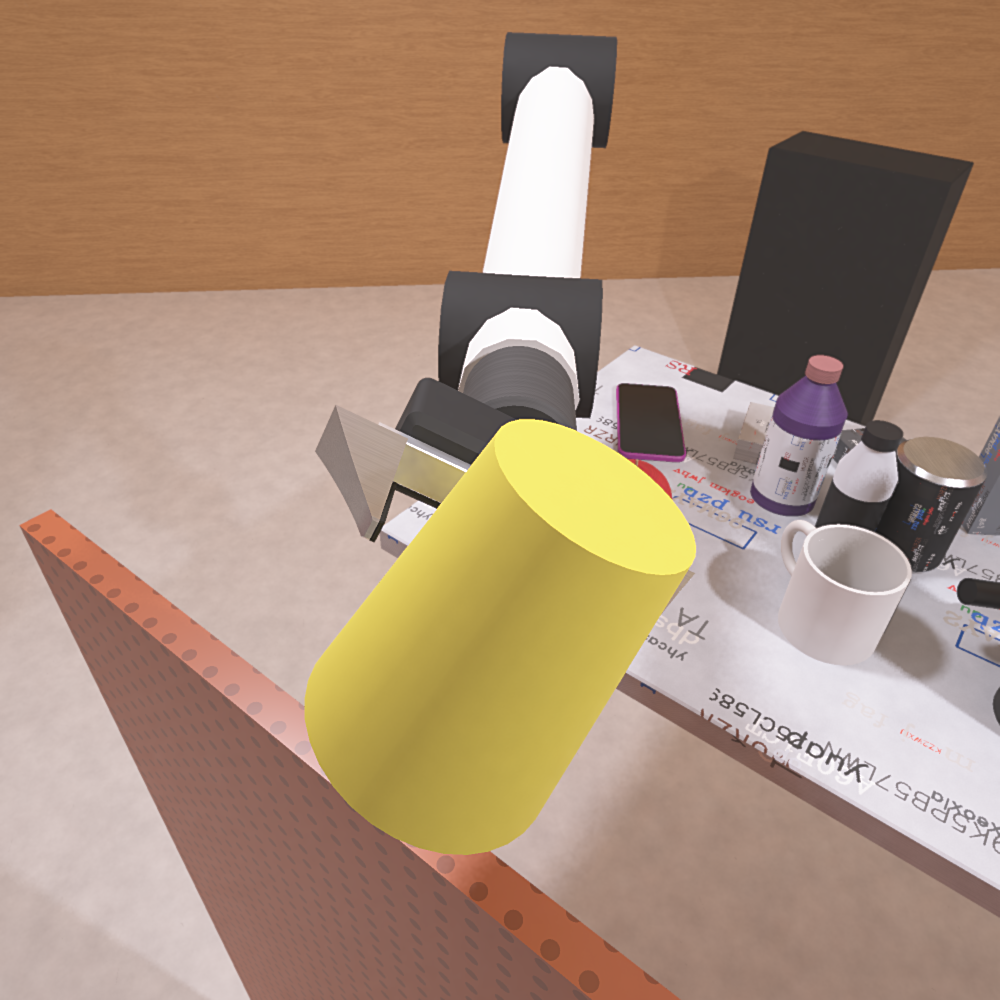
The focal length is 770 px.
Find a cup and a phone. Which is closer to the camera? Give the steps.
Cup: pixel (496, 640), depth ≈ 19.7 cm
Phone: pixel (649, 423), depth ≈ 89.9 cm
Compare the depths: 19.7 < 89.9
Closer: cup
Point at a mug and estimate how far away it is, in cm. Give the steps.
Location: (835, 608)
Opposite edges: (834, 664), (849, 526)
Apparent span = √((849 − 834)² + (664 − 526)²) = 139 px
Real span ≈ 11.6 cm
Distance from the camera = focal length × real span / apparent span = 770 × 11.6 / 139 = 64.3 cm
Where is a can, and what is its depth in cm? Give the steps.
Location: (930, 498)
Opposite edges: (895, 486), (962, 522)
Apparent span = √((962 − 895)² + (522 − 486)²) = 76 px
Real span ≈ 6.5 cm
Distance from the camera = focal length × real span / apparent span = 770 × 6.5 / 76 = 65.9 cm
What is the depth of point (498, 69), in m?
2.83
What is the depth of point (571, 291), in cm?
40.8
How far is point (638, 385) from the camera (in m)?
0.97
